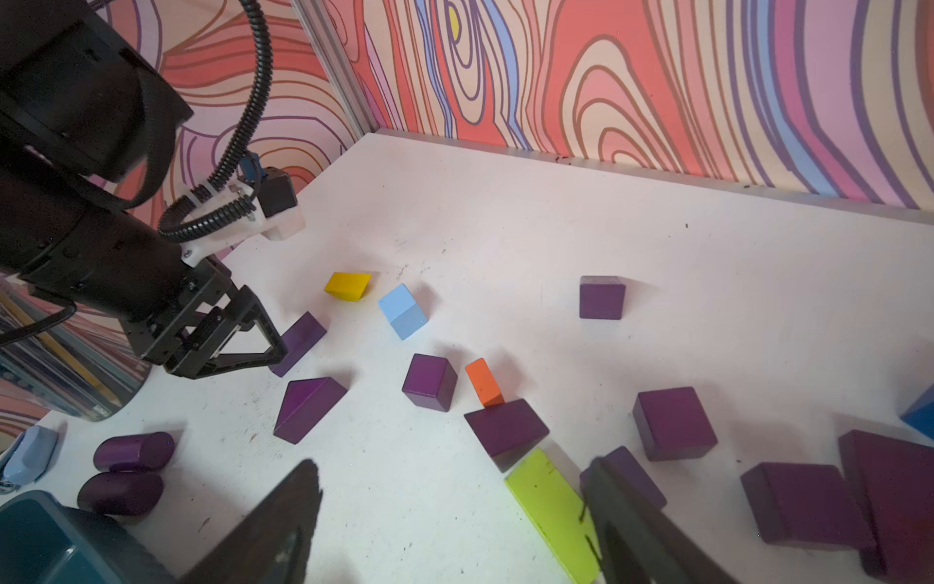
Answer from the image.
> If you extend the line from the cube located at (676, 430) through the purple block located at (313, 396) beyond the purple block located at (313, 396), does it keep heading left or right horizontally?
left
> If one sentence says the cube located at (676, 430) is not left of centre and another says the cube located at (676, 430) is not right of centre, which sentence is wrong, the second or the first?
the second
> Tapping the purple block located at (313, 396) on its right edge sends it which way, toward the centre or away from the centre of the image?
away from the centre
